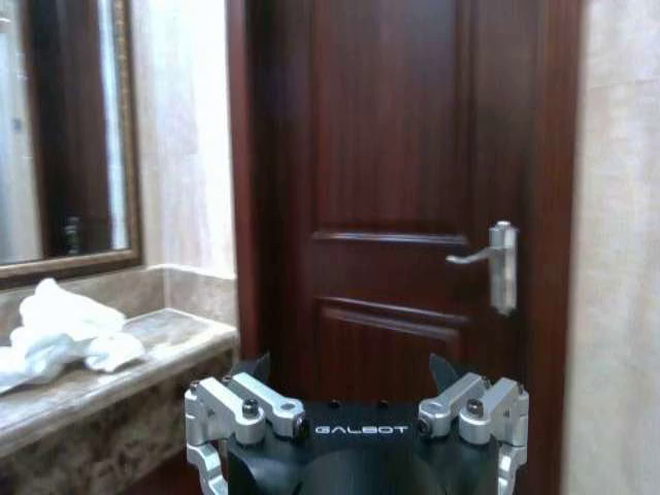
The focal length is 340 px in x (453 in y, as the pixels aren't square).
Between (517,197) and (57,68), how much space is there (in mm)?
2094

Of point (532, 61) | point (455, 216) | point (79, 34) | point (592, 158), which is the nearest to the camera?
point (592, 158)

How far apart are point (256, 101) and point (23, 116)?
4.981 ft

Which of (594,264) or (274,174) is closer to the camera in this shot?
(594,264)

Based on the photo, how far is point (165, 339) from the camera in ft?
2.994

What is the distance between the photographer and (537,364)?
0.561m

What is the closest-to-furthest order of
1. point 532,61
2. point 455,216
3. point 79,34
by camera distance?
point 532,61, point 455,216, point 79,34

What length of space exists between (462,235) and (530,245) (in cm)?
16.2

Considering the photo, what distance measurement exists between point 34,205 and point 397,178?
1.850 m

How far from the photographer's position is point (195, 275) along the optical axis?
1063 millimetres

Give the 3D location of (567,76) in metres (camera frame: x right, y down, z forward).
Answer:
(0.363, -0.201, 0.515)

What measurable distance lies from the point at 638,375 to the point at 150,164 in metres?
1.281

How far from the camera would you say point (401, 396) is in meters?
0.828

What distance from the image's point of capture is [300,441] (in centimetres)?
11.7

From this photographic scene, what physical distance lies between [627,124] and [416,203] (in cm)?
37.8

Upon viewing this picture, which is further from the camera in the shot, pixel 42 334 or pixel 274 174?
pixel 274 174

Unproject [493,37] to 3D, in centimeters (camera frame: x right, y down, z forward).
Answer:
(31.9, -31.6, 66.1)

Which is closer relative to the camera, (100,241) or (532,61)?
(532,61)

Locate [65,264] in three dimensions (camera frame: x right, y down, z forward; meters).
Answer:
(-0.711, 0.026, 0.897)

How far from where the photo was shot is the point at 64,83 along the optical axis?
165.1 cm

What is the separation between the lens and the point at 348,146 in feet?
2.832

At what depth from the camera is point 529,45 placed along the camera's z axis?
624mm

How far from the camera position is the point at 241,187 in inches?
36.22
